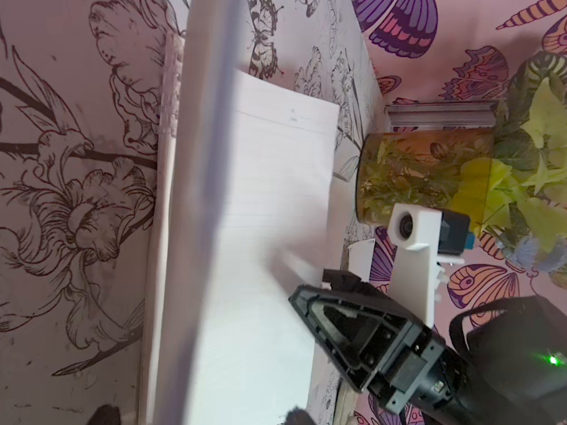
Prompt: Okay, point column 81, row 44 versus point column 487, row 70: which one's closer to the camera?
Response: point column 81, row 44

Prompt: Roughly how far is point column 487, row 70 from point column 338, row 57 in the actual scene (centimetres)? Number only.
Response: 34.1

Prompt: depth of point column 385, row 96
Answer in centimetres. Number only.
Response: 79.0

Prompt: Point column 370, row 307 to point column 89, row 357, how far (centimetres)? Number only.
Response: 19.4

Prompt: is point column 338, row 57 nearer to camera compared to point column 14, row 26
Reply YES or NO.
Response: NO

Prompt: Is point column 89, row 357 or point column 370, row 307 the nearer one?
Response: point column 89, row 357

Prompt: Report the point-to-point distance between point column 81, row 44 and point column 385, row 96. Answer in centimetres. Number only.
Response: 71.8

